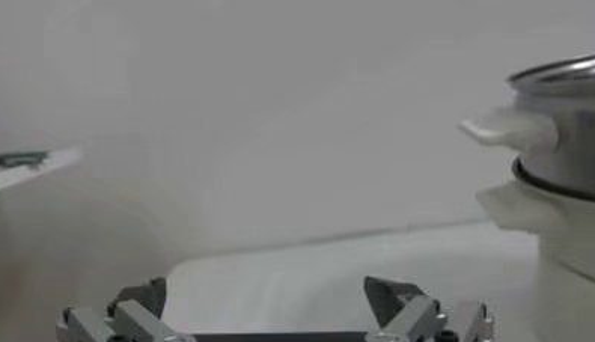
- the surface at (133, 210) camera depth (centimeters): 78.0
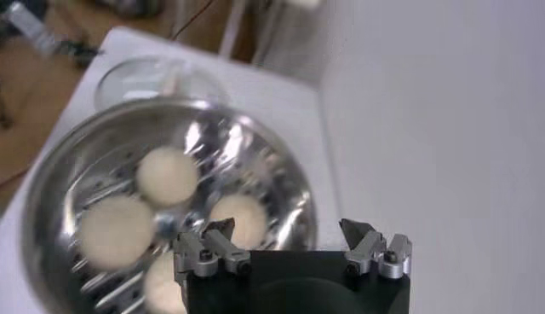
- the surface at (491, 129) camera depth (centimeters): 37.6
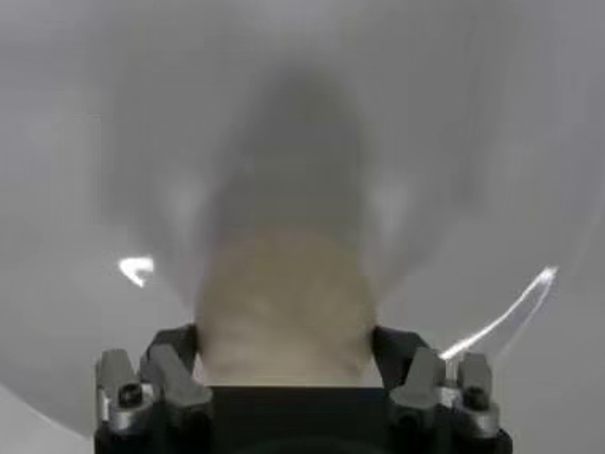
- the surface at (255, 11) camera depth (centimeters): 22.8
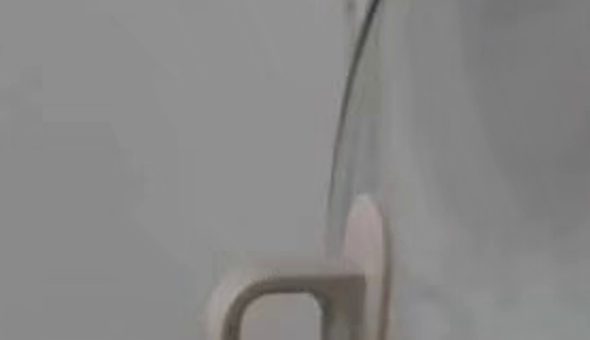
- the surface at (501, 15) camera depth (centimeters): 35.2
